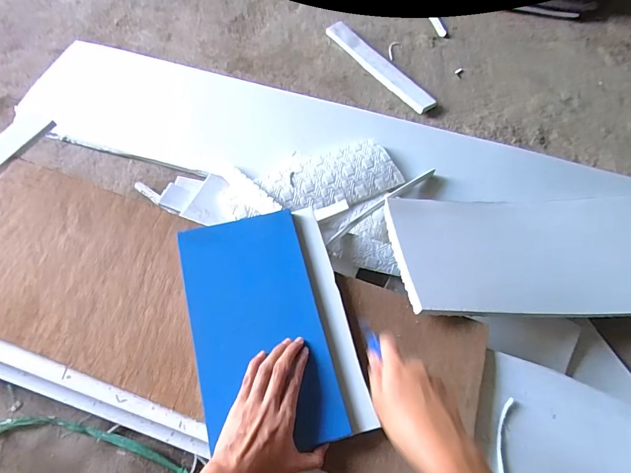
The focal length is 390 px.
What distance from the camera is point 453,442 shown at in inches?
11.81

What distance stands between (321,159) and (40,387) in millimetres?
502

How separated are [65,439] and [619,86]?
46.09 inches

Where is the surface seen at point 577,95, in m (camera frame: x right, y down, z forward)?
(0.539, -0.290, 0.811)

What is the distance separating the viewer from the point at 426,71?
2.729 ft

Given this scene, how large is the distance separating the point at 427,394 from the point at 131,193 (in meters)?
0.562

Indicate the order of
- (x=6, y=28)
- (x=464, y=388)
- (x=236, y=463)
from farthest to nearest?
1. (x=6, y=28)
2. (x=464, y=388)
3. (x=236, y=463)

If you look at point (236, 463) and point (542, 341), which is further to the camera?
point (542, 341)

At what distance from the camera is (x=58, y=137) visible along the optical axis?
70.6cm

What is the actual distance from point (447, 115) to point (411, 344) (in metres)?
0.492

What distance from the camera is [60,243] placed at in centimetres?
52.6

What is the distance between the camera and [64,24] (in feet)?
2.784

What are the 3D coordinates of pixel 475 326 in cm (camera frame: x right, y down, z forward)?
(20.2, 11.4, 49.8)

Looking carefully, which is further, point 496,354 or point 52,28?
point 52,28

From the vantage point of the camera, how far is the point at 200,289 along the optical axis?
0.484 meters

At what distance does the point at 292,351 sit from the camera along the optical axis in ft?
1.464

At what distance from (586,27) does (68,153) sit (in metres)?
1.123

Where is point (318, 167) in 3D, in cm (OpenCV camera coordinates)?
(0.5, -11.3, 65.3)

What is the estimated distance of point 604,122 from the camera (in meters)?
0.788

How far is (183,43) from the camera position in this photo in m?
0.839

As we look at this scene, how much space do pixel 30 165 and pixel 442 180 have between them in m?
0.649

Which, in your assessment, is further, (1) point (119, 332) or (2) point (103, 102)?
(2) point (103, 102)

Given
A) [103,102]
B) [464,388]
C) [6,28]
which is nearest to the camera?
[464,388]
